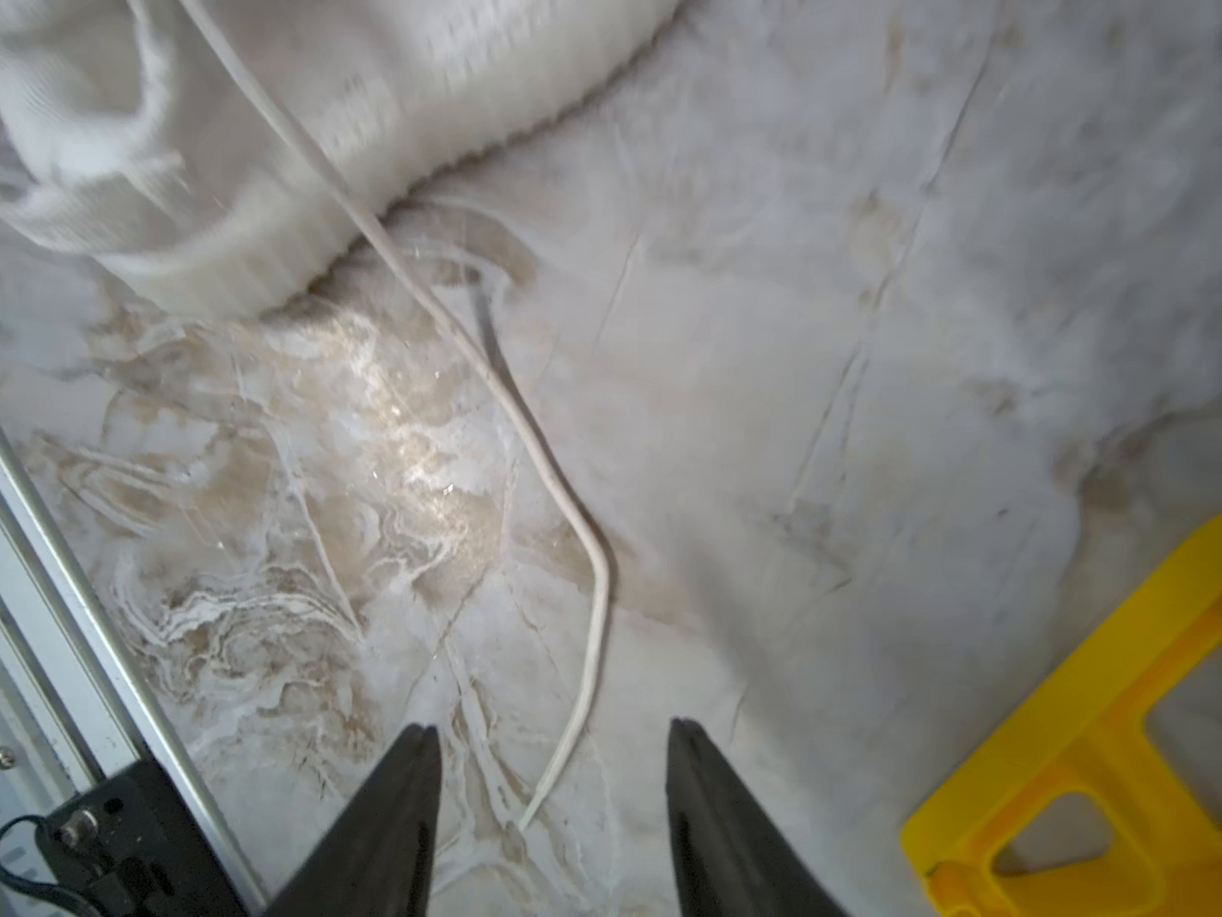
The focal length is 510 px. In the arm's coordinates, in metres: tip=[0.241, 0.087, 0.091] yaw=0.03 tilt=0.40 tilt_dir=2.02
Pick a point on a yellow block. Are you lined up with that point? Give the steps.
Yellow block: at (1101, 738)
Where the gripper would land: (597, 594)
Error right in the image ≈ 0.137 m
Error up in the image ≈ -0.023 m
Image right, in the arm's axes = (cos(yaw), sin(yaw)) = (cos(0.03), sin(0.03)) = (1.000, 0.030)
Image up, in the arm's axes = (-sin(yaw), cos(yaw)) = (-0.030, 1.000)
Move = error right × image right + error up × image up = 0.137 × (1.000, 0.030) + (-0.023) × (-0.030, 1.000) = (0.138, -0.019) m
New position = tip + move = (0.241, 0.087) + (0.138, -0.019) = (0.379, 0.068) m
Length of the move = √(0.138² + (-0.019)²) = 0.139 m
Lined up (within 0.02 m)? 0.139 ≥ 0.02, so no
